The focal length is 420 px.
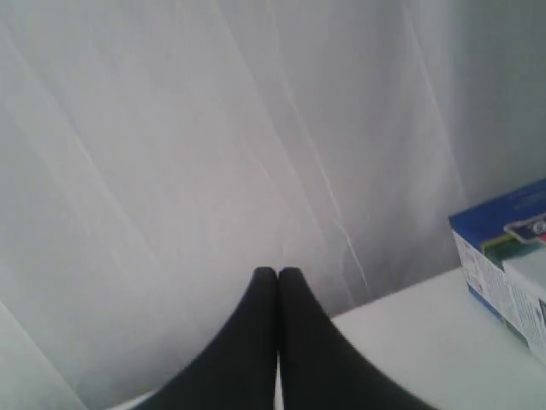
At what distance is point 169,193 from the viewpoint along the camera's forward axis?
0.657 metres

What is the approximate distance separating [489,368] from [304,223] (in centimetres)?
32.8

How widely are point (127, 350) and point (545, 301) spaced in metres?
0.648

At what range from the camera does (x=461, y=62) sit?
64.0 centimetres

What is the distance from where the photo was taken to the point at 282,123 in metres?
0.640

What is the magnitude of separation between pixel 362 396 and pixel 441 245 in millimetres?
772

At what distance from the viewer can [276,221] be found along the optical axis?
0.708 metres

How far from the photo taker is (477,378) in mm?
540

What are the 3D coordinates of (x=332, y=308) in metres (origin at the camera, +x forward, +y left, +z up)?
(0.799, -0.111, -0.193)

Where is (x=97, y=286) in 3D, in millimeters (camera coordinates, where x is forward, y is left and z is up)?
(705, 288, -133)

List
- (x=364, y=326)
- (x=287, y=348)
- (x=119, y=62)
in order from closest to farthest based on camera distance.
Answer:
(x=287, y=348), (x=119, y=62), (x=364, y=326)

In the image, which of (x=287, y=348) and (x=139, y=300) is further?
(x=139, y=300)

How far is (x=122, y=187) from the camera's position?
64.1 centimetres

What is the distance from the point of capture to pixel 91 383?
0.777 m

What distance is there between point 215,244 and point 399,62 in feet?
1.338

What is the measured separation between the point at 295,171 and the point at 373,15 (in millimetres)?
255

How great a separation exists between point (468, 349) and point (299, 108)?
41.0cm

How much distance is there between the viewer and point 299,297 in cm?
9.8

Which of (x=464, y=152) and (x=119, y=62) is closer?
(x=119, y=62)

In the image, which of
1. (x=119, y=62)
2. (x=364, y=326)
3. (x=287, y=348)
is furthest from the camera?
(x=364, y=326)

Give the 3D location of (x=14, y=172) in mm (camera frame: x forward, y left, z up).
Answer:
(609, 372, 47)

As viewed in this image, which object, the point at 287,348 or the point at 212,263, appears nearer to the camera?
the point at 287,348

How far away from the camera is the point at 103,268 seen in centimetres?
69.3
